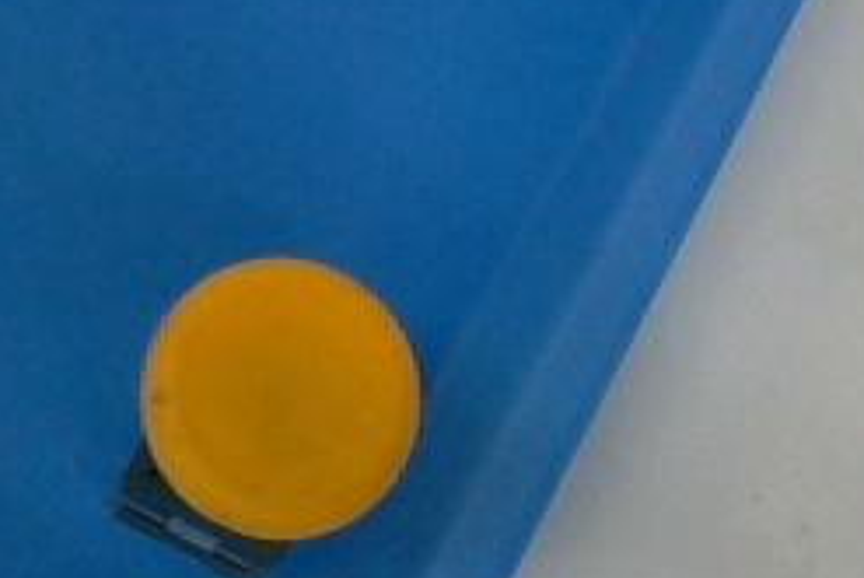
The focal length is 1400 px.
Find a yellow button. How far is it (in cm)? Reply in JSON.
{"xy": [278, 373], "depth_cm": 18.7}
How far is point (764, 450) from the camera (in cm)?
28.0
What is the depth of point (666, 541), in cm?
26.9
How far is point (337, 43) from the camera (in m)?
0.292
